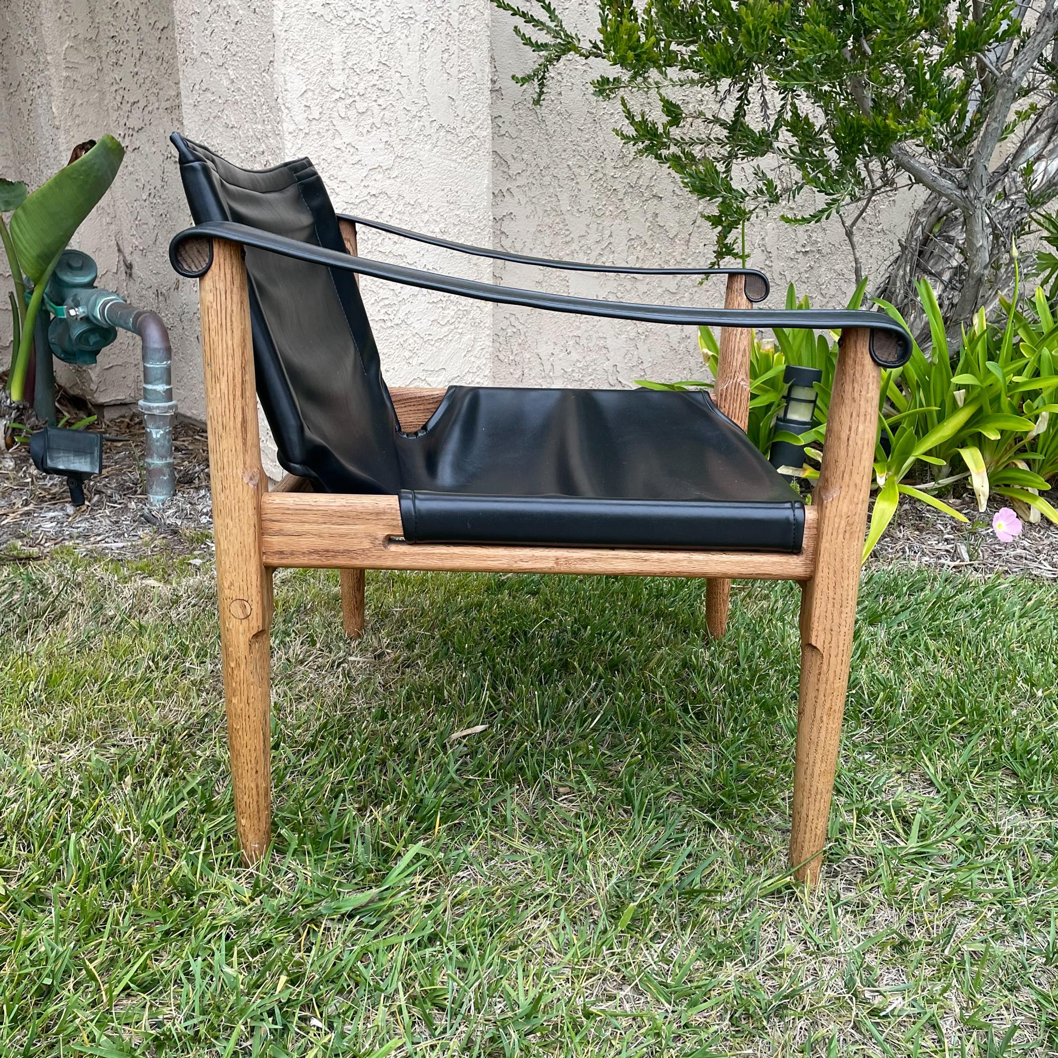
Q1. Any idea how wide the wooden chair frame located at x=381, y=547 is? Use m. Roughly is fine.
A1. 0.5

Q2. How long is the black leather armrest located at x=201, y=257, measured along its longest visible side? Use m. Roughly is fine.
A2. 0.6

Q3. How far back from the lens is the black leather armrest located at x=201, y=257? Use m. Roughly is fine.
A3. 1.1

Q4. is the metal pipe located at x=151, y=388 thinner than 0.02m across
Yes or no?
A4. No.

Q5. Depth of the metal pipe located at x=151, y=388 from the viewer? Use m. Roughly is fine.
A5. 2.1

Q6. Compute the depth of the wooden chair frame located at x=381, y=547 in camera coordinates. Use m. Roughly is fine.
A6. 1.2

